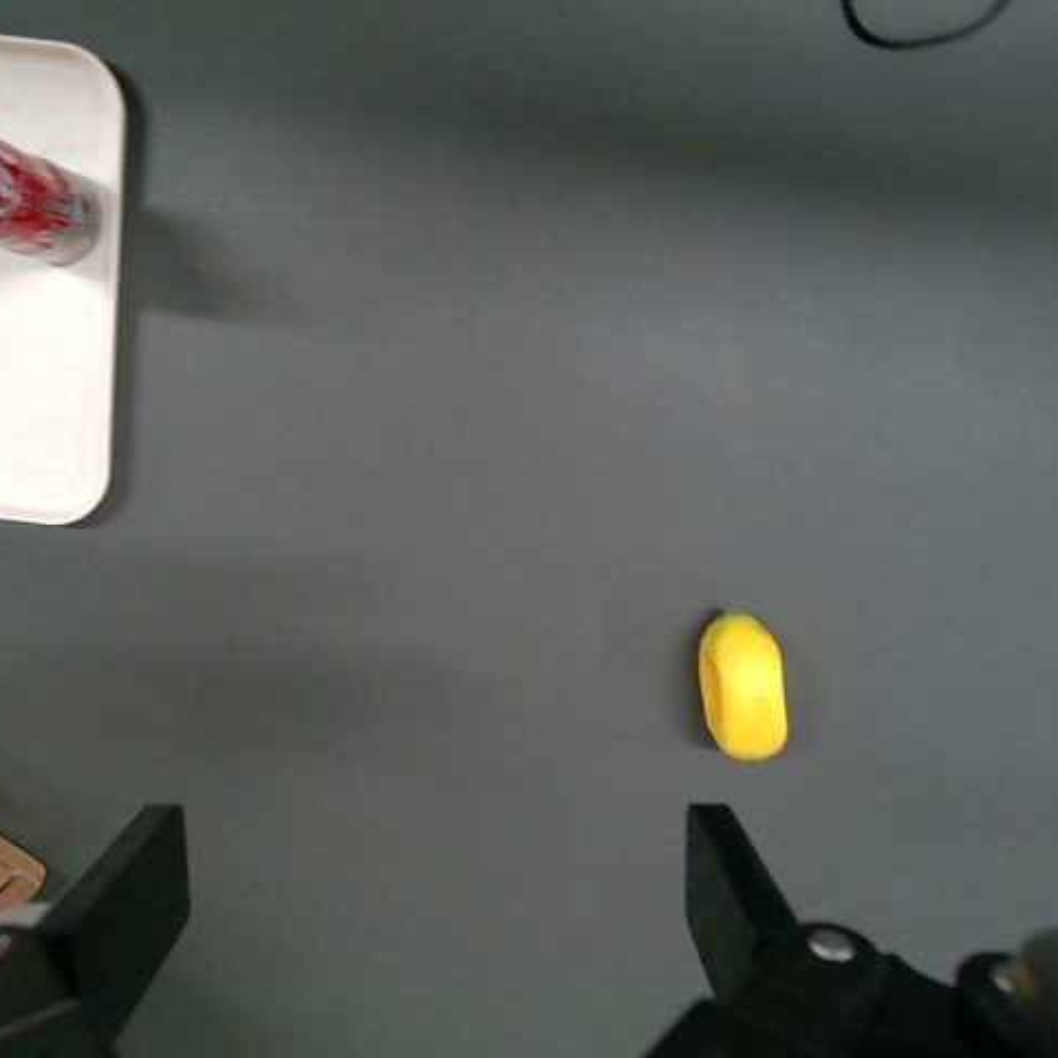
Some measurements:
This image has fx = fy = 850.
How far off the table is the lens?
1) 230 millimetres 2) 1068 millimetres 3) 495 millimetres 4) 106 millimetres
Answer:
3
